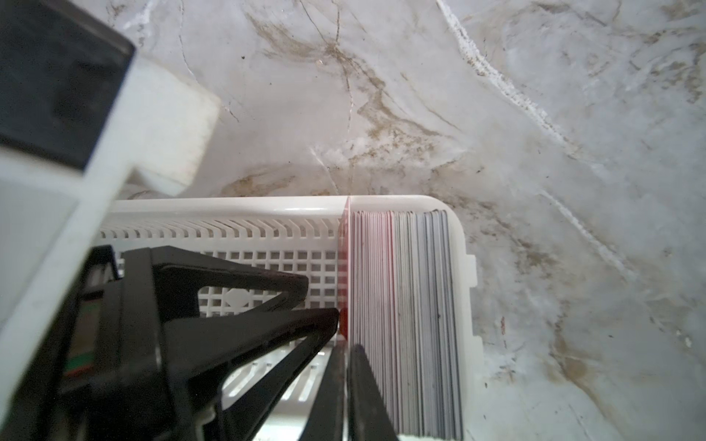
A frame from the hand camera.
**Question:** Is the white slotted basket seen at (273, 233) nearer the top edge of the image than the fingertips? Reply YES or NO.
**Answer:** YES

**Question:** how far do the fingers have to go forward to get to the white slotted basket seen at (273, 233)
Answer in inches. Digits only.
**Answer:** 3.4

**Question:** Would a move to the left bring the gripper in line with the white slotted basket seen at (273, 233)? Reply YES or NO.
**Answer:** YES

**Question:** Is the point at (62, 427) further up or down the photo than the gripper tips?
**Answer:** down

